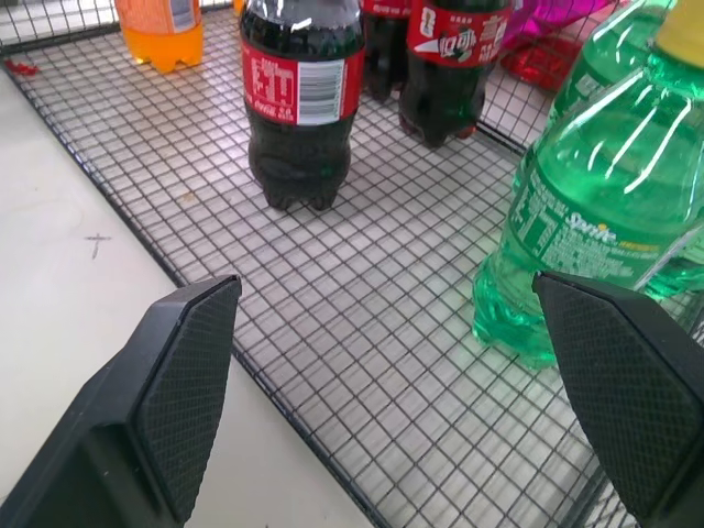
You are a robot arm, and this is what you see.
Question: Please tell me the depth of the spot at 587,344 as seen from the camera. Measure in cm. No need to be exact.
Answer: About 8 centimeters.

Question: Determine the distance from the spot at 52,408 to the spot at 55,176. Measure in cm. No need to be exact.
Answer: About 16 centimeters.

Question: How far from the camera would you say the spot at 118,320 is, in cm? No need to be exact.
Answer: About 21 centimeters.

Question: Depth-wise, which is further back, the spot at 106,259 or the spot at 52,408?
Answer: The spot at 106,259.

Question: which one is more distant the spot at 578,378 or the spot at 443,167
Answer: The spot at 443,167.

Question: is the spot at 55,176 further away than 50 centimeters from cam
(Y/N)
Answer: N.

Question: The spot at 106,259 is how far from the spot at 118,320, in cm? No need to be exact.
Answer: About 4 centimeters.

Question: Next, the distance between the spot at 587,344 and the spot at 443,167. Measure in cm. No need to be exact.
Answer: About 26 centimeters.

